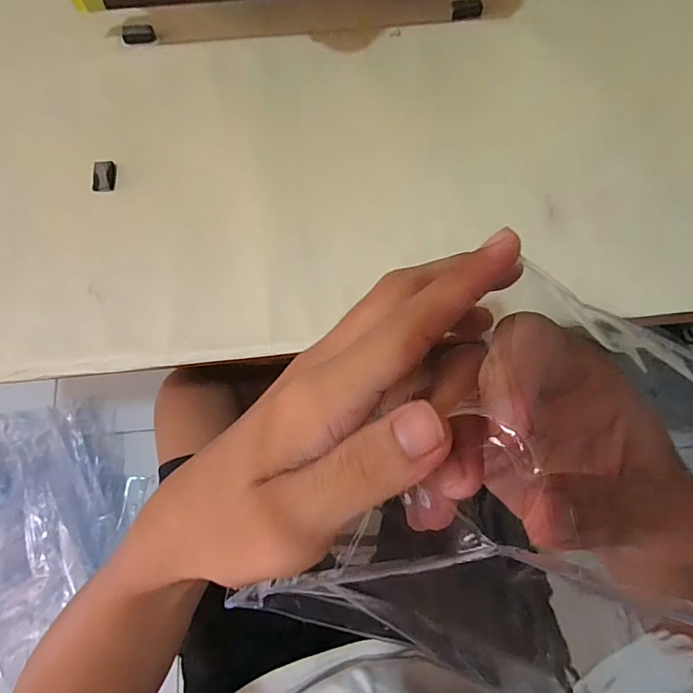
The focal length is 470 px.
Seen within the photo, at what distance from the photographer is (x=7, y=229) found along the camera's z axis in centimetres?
31.3

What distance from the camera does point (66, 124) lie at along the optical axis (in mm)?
335

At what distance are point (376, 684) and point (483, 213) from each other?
1.243 feet

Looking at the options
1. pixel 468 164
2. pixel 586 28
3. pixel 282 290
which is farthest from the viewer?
pixel 586 28

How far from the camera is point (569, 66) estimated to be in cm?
38.1

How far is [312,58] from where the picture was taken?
368mm

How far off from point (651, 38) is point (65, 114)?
0.458 meters

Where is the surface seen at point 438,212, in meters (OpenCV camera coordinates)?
(0.063, -0.093, 0.331)

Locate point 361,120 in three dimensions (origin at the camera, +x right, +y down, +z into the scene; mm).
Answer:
(10, -171, 358)

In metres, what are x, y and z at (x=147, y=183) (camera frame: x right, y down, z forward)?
(-0.142, -0.115, 0.325)

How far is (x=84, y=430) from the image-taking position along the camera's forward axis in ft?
3.411

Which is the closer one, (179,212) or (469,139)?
(179,212)

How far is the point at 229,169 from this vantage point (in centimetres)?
33.6

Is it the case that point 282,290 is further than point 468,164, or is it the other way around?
point 468,164

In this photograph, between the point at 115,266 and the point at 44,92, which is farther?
the point at 44,92

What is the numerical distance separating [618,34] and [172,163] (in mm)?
366

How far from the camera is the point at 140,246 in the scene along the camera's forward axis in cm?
31.1

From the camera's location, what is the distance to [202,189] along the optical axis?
1.078 ft

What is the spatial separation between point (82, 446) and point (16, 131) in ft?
2.865

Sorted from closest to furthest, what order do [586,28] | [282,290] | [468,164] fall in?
[282,290]
[468,164]
[586,28]

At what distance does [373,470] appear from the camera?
13.3cm

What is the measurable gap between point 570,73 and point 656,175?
0.355 ft

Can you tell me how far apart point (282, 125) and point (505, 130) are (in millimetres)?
166
